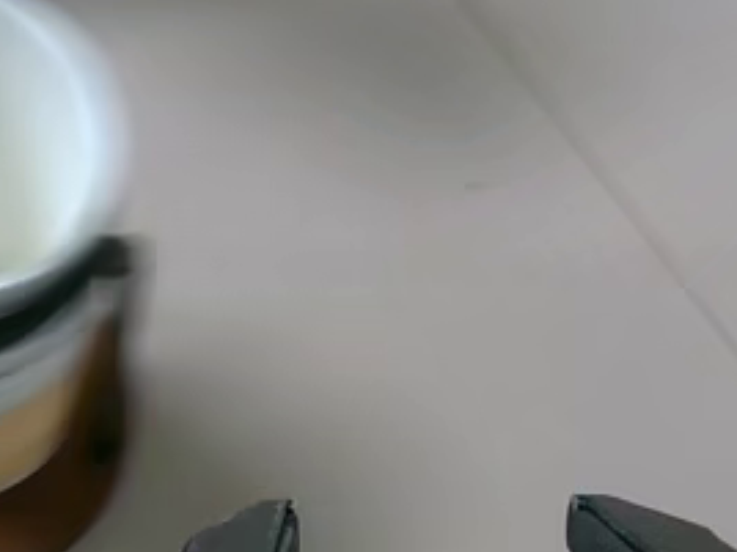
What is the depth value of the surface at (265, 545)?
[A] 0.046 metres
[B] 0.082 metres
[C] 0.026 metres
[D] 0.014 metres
[B]
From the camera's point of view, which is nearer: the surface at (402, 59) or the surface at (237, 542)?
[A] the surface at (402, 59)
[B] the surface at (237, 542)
[B]
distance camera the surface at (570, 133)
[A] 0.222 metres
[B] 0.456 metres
[B]
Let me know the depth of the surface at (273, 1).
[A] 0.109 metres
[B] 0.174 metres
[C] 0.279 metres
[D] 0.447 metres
[D]
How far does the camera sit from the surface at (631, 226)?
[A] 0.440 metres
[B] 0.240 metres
[A]
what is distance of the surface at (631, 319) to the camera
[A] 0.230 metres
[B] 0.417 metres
[B]
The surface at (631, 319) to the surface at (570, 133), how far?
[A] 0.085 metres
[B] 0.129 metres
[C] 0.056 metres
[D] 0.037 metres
[A]
